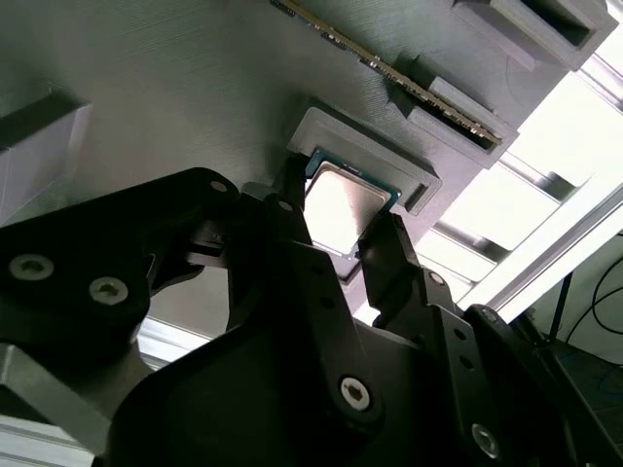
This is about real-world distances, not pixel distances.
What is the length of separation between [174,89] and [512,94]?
12.1 centimetres

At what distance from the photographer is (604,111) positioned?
15.0 cm

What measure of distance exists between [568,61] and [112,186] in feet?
0.537

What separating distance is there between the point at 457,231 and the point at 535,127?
54 millimetres

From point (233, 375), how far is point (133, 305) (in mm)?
21

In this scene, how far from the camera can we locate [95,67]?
130 mm

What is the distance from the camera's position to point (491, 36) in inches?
4.97

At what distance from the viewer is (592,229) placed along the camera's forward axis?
180 millimetres

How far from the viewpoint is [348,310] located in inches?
3.21

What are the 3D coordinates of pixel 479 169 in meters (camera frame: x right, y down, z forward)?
(0.068, -0.025, 0.155)

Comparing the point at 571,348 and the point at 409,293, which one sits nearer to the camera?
the point at 409,293

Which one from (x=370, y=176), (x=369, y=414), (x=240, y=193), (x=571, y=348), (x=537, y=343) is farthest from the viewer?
(x=571, y=348)

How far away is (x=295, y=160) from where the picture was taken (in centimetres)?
14.2

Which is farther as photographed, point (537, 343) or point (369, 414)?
point (537, 343)

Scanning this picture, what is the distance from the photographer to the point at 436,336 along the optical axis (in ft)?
0.299

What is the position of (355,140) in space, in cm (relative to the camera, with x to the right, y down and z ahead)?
(1.6, -3.2, 13.5)

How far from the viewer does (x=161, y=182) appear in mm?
100

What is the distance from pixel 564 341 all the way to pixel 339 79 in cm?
151.7

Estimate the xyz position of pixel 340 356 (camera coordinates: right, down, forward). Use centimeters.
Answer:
(0.5, 2.2, 6.9)

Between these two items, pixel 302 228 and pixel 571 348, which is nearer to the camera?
pixel 302 228

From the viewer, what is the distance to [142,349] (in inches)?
8.80

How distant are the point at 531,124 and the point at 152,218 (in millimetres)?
145

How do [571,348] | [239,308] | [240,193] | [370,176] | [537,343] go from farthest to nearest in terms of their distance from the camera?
1. [571,348]
2. [537,343]
3. [370,176]
4. [240,193]
5. [239,308]
